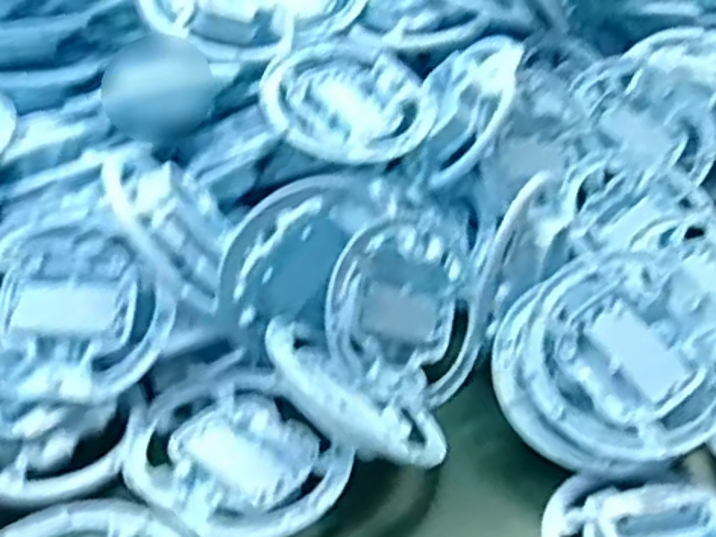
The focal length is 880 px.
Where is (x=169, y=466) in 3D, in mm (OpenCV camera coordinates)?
(-90, 94, 419)

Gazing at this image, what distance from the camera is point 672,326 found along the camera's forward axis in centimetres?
45.0

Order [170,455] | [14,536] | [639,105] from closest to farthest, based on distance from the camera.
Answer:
[14,536], [170,455], [639,105]

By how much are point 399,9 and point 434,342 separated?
245mm

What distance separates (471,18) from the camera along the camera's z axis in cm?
60.2

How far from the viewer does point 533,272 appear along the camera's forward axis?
1.582 ft

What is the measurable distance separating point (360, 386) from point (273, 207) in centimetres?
10.2

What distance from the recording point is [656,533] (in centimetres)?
40.4

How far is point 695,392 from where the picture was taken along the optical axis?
44.5cm

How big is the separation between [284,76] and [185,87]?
2.42 inches

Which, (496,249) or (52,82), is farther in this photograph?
(52,82)

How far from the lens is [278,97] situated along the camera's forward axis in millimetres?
540

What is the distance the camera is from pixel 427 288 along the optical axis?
0.493 m

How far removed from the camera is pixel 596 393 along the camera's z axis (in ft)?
1.450

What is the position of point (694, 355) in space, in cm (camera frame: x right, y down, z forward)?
(16.9, 4.4, 43.9)

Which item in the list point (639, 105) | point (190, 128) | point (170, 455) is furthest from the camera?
point (639, 105)

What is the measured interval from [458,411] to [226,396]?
12.7 cm

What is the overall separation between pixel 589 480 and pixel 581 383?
1.89 inches

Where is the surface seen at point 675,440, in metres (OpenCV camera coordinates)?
(0.153, 0.083, 0.421)

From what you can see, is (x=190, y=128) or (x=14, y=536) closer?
(x=14, y=536)

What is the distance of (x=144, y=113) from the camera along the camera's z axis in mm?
539

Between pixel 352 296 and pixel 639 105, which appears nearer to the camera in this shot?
pixel 352 296

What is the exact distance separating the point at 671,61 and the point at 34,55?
1.468 ft
